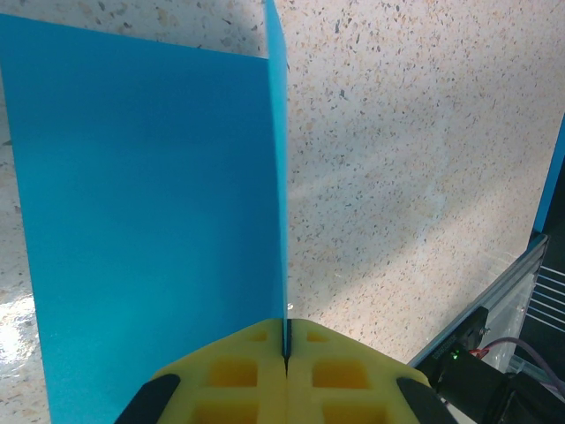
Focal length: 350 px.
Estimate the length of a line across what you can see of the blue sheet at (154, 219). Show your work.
Real span ≈ 11.2 cm
Edge pixels: (24, 219), (285, 219)
Apparent span = 285 - 24 = 261 px
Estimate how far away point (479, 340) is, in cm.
47.3
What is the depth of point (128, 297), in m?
0.143
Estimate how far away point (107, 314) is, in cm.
14.0
